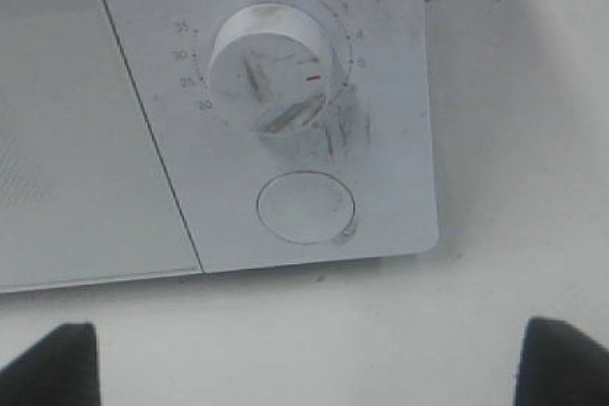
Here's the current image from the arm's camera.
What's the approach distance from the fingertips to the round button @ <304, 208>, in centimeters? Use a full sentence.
In the gripper's forward direction, the gap from the tips to the round button @ <304, 208> measures 14 cm.
